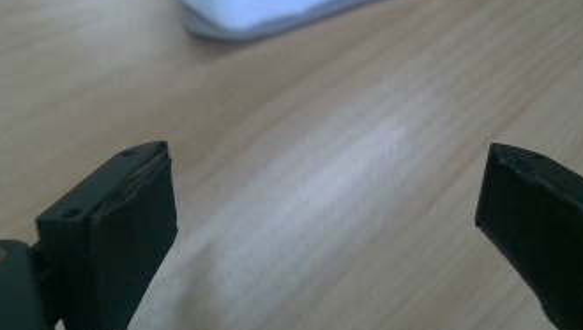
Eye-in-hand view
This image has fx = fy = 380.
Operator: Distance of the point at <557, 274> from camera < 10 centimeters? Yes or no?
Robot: Yes.
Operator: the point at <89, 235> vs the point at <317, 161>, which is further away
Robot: point at <317, 161>
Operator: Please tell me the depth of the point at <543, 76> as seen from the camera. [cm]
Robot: 18
